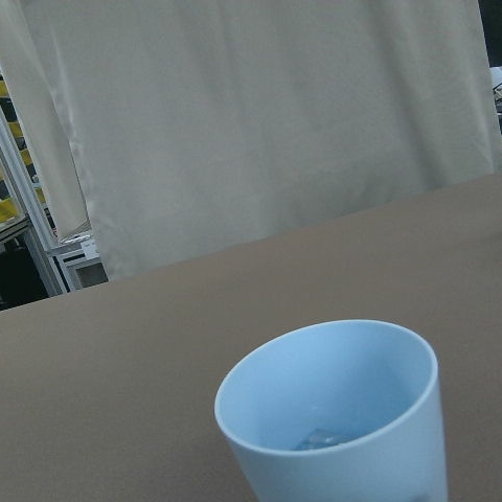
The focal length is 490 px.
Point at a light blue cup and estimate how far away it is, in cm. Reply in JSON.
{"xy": [328, 413], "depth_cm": 21.6}
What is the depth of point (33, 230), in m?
1.32
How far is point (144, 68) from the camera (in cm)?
116.4
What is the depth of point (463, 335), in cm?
31.5
